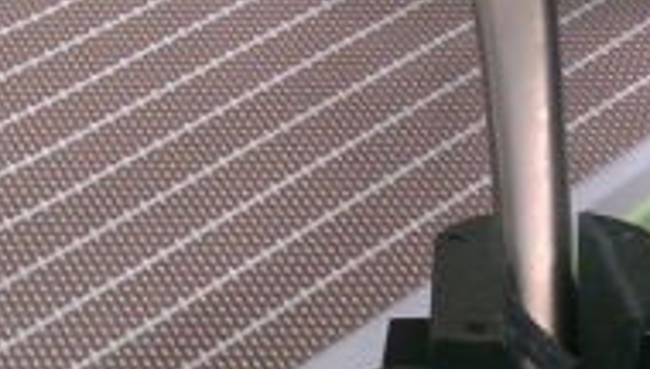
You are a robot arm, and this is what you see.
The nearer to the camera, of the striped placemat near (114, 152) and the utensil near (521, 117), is the utensil.
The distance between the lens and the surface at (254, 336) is 6.0 inches.
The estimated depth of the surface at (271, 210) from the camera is 6.5 inches.
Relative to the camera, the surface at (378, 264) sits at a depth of 6.1 inches.
